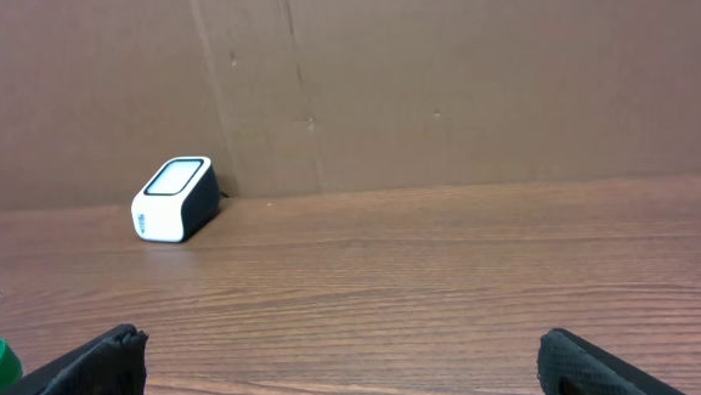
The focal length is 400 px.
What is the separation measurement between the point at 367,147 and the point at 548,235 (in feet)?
0.94

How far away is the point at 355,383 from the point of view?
0.30 meters

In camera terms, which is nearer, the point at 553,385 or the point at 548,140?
the point at 553,385

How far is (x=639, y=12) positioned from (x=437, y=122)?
276 mm

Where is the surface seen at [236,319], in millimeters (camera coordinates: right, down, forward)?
(-114, 122, 393)

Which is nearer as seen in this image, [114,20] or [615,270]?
[615,270]

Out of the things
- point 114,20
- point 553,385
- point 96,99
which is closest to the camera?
point 553,385

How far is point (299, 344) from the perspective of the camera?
35.0cm

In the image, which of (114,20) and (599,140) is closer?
(599,140)

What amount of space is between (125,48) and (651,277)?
752mm

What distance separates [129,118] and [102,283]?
31.2 centimetres

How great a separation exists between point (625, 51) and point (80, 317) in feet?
2.39

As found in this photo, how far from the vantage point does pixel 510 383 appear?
0.935ft

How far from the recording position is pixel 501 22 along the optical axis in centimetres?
51.5

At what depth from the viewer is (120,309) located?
432 mm

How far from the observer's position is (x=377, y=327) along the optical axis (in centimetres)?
35.7

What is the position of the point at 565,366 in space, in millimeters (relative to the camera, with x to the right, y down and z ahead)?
(46, 36, 83)

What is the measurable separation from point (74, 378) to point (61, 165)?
83.6cm

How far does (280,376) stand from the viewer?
0.32m

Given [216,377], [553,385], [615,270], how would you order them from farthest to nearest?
[615,270] → [216,377] → [553,385]

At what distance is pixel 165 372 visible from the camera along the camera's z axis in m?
0.34

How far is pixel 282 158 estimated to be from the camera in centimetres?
64.8

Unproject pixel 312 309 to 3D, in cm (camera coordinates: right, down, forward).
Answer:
(-3.7, 11.1, 39.2)
